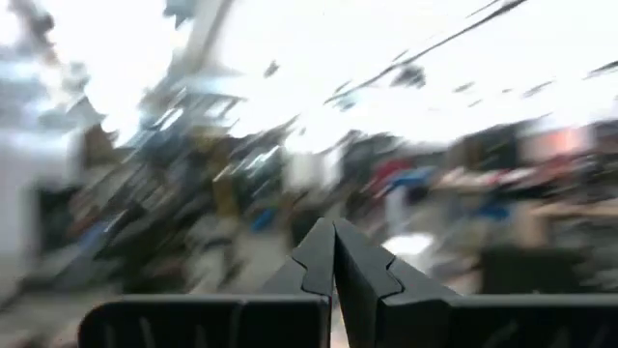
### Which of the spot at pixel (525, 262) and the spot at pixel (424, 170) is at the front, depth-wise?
The spot at pixel (525, 262).

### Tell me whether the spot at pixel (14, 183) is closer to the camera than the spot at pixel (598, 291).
No.

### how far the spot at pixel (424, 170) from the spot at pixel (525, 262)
Around 1.93 meters.

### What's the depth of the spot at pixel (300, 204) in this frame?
Around 4.36 meters.

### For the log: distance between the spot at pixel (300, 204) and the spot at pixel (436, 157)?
Around 1.88 meters.

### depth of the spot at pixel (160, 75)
Around 4.05 meters.

